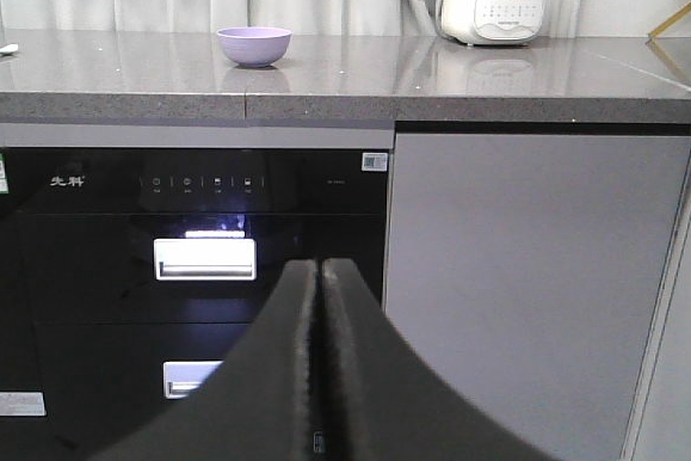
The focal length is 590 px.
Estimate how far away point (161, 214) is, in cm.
94.0
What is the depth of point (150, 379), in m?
1.046
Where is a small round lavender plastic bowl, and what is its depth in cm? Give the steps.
Location: (248, 45)
Opposite edges: (220, 46), (287, 46)
Span in pixels = 287 - 220 = 67 px
Real span ~ 11.5 cm
Depth = focal length * real span / span in pixels = 590 * 11.5 / 67 = 101.3 cm
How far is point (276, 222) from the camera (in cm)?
94.9
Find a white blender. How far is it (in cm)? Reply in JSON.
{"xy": [493, 4], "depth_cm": 123.8}
